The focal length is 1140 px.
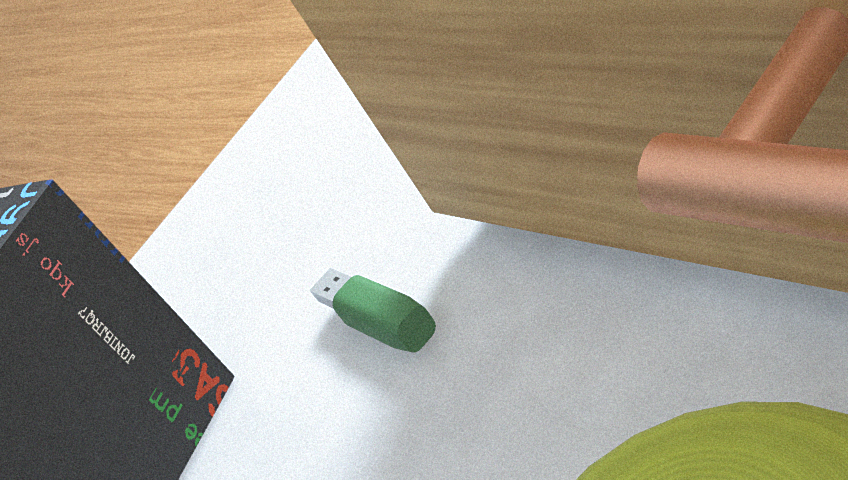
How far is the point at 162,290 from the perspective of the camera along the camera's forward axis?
0.339m

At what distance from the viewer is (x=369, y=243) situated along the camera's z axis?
0.996ft

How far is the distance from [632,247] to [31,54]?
330.8cm

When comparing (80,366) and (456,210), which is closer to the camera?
(80,366)

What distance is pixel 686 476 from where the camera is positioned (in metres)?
0.128

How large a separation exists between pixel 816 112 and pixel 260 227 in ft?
0.650

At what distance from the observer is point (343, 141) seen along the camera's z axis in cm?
34.9

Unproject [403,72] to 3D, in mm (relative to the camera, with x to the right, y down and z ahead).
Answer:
(-4, -35, 237)

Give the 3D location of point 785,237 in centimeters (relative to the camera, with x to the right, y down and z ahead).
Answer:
(6.4, 0.0, 20.0)

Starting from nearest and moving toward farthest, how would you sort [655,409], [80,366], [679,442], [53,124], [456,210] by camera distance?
[679,442] → [655,409] → [80,366] → [456,210] → [53,124]

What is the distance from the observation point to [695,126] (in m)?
0.192

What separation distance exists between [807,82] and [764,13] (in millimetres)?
18

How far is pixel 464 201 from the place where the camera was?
0.871 ft

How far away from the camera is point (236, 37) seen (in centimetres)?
262.5

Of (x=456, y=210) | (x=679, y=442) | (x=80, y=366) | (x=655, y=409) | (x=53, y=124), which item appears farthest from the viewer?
(x=53, y=124)

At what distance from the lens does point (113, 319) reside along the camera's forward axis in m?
0.260

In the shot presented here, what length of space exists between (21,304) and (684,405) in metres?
0.138

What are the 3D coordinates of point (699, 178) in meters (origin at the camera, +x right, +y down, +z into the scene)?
(0.035, -0.008, 0.143)

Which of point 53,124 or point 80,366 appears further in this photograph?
point 53,124

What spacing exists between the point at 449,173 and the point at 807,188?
13.4cm

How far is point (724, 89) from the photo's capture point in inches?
7.10

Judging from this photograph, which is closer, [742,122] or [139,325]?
[742,122]

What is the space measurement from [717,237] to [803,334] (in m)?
0.024
